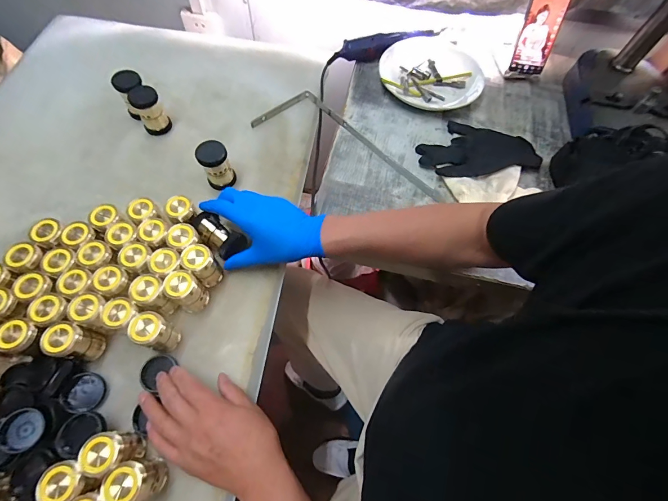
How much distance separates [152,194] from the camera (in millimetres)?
554

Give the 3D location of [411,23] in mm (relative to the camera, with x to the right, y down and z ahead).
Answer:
(163, -478, 715)

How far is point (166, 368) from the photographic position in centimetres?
42.8

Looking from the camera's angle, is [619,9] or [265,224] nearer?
[265,224]

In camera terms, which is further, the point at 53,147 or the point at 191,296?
the point at 53,147

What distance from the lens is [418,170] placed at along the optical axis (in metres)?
0.586

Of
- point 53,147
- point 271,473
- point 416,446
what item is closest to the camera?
point 271,473

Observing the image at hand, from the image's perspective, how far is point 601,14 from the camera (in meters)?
0.672

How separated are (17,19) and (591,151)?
1.437 meters

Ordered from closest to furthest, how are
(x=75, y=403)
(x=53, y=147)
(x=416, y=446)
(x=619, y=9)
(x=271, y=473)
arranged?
(x=271, y=473) < (x=75, y=403) < (x=416, y=446) < (x=53, y=147) < (x=619, y=9)

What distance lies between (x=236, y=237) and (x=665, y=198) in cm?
44.3

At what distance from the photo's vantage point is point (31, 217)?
0.522 meters

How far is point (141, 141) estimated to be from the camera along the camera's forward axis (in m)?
0.591

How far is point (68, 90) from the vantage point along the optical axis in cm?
60.4

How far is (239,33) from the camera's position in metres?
0.867

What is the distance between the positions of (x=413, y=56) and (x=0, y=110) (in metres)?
0.742

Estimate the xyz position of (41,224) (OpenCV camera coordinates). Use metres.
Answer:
(-0.383, -0.034, 0.444)

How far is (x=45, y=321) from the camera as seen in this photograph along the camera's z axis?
398 millimetres

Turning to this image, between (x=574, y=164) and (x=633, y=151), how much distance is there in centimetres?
7.7

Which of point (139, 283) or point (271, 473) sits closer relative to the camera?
point (271, 473)

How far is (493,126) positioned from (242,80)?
488 millimetres

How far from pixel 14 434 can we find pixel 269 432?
0.934 ft

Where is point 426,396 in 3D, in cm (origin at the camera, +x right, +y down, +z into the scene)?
(13.6, 21.4, 49.7)
